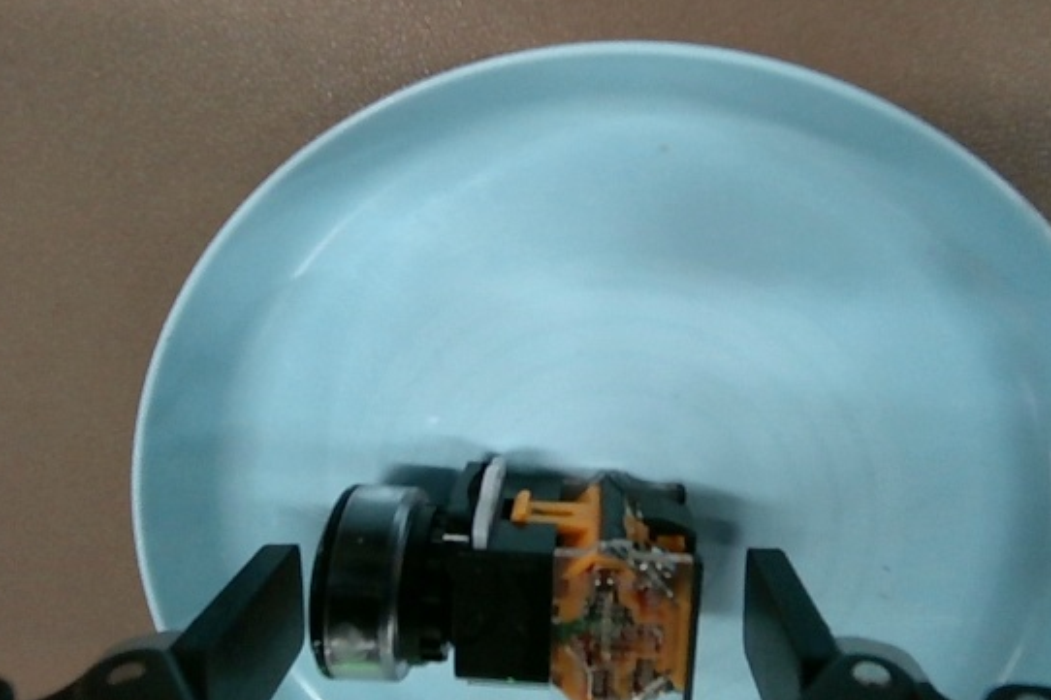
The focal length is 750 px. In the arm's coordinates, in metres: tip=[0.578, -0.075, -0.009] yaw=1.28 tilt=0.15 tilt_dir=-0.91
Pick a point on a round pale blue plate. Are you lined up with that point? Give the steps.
Round pale blue plate: pixel (704, 268)
Going straight down, the gripper lands at: (523, 589)
Error right in the picture ≈ 0.038 m
Error up in the picture ≈ 0.072 m
Picture right, in the arm's axes = (cos(yaw), sin(yaw)) = (cos(1.28), sin(1.28)) = (0.287, 0.958)
Picture up, in the arm's axes = (-sin(yaw), cos(yaw)) = (-0.958, 0.287)
Move = error right · picture right + error up · picture up = 0.038 · (0.287, 0.958) + 0.072 · (-0.958, 0.287) = (-0.058, 0.057) m
New position = tip + move = (0.578, -0.075) + (-0.058, 0.057) = (0.520, -0.018) m
Distance to move = √((-0.058)² + 0.057²) = 0.081 m
Lined up (within 0.02 m)? 0.081 ≥ 0.02, so no
